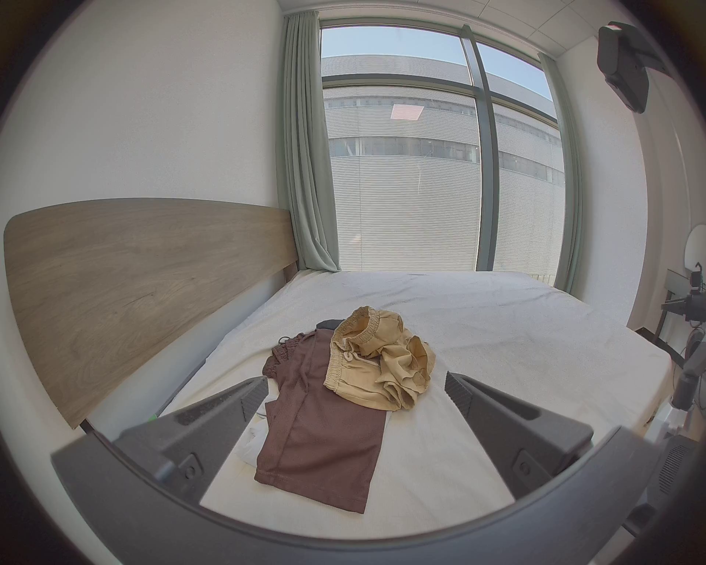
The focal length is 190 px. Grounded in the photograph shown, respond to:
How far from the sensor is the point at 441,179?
4.533 ft

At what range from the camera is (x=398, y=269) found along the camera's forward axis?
159.9 cm

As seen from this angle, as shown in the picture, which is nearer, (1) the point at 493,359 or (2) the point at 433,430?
(2) the point at 433,430

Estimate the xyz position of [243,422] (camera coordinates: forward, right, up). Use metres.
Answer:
(0.066, -0.049, -0.063)

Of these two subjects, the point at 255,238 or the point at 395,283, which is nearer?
the point at 255,238

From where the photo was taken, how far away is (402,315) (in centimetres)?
75.4

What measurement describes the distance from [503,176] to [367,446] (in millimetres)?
2004

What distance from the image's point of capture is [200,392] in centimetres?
34.9

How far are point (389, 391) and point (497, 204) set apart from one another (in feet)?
5.548

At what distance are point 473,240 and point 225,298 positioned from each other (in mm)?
1833

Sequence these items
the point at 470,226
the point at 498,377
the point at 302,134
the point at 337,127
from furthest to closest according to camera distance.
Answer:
1. the point at 470,226
2. the point at 337,127
3. the point at 302,134
4. the point at 498,377

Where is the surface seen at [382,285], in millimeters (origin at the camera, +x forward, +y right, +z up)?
(1116, 178, -18)

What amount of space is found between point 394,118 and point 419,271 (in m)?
1.290

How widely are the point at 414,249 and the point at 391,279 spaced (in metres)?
0.481

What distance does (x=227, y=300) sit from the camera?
0.651 m

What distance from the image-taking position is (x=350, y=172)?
1386 mm

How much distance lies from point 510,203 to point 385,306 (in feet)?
5.087

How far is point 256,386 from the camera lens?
3.24 inches

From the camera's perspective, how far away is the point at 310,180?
1.218 metres

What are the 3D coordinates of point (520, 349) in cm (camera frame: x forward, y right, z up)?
(47.4, 54.4, -21.8)

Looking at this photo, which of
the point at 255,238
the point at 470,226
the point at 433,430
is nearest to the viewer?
the point at 433,430

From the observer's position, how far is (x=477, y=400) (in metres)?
0.064

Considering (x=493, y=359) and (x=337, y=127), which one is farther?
(x=337, y=127)
